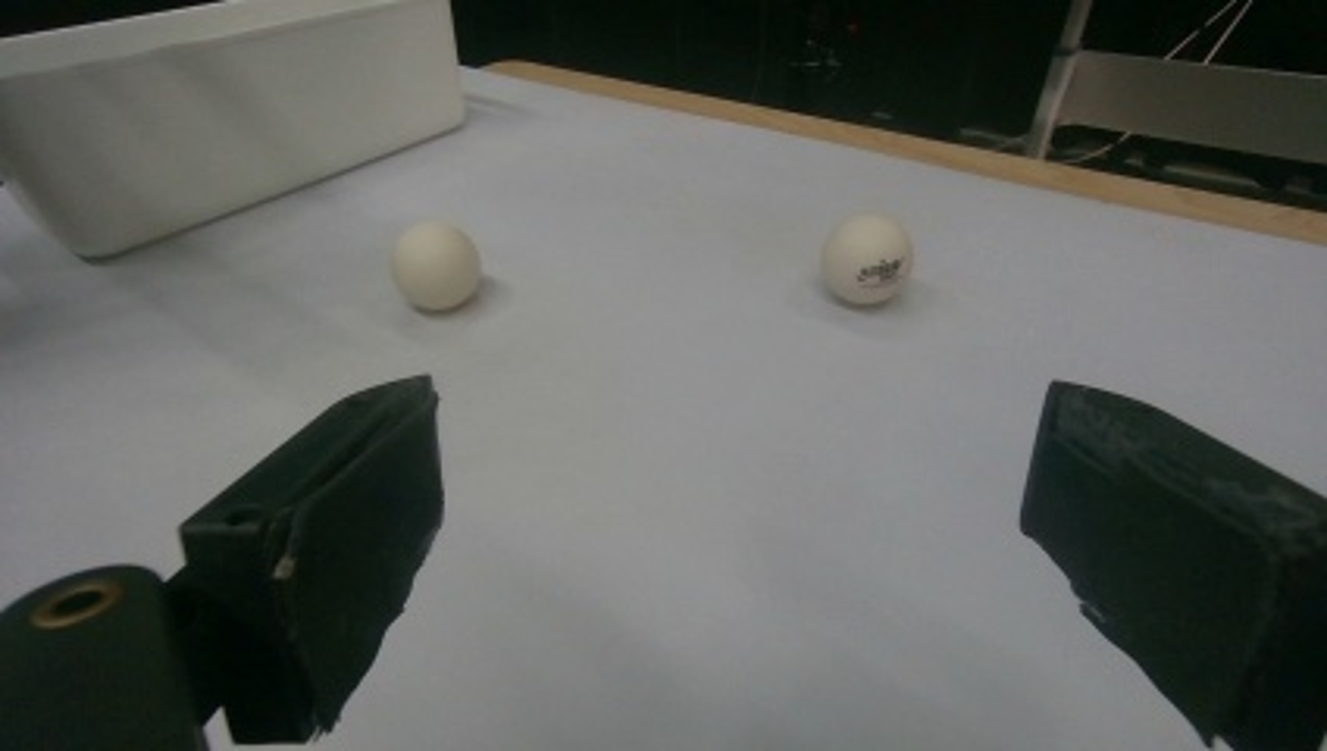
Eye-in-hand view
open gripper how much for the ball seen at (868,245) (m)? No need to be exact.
0.04
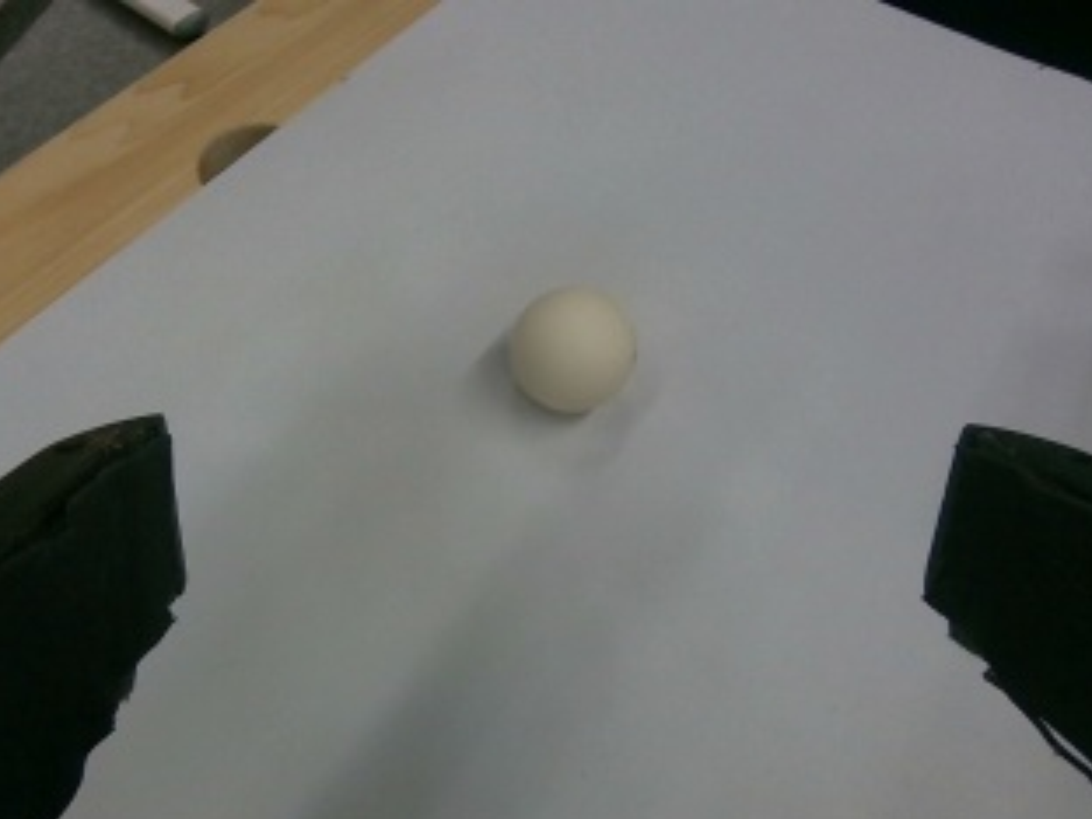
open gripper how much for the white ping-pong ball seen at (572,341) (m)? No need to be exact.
0.04
